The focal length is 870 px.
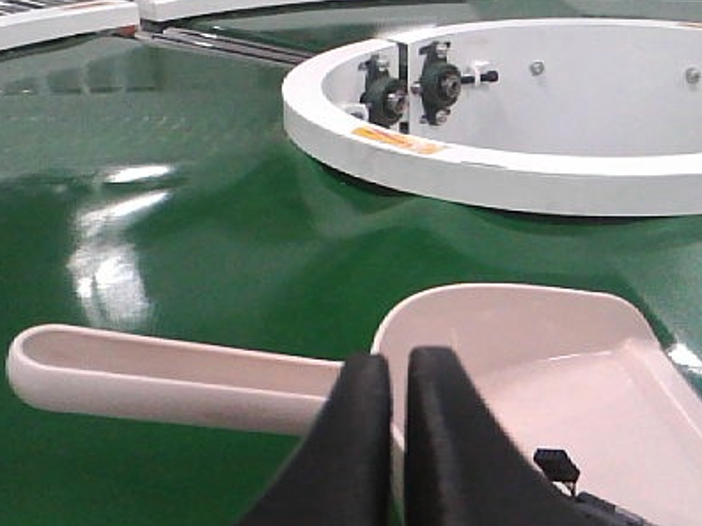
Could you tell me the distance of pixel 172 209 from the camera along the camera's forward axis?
26.08 inches

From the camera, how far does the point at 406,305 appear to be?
404 millimetres

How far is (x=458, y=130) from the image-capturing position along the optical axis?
1.138 metres

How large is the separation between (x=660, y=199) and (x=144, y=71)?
28.32 inches

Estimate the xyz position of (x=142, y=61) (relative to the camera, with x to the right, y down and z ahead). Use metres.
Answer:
(-0.276, -0.269, 1.164)

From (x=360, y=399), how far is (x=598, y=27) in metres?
1.123

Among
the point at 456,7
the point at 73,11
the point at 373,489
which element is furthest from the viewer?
the point at 456,7

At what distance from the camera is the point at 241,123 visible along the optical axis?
34.10 inches

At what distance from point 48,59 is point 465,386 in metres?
1.190

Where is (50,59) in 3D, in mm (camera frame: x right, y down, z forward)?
(-400, -273, 1179)

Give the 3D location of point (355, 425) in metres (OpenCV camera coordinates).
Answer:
(0.001, 0.017, 0.095)

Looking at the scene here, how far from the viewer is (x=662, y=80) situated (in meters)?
1.103

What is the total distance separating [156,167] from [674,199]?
42.1 centimetres

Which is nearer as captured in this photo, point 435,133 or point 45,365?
point 45,365

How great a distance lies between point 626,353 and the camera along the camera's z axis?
1.479ft

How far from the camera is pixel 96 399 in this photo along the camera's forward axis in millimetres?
298

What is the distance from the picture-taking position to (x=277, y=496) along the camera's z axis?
0.272 ft

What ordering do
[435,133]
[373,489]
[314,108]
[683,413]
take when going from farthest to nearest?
[435,133] > [314,108] > [683,413] > [373,489]

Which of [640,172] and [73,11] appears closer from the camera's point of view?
[640,172]

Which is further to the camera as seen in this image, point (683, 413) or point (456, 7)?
point (456, 7)

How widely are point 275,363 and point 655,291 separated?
11.12 inches

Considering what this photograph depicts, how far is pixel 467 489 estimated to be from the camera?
3.23 inches

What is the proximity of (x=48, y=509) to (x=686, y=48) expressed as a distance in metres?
0.963
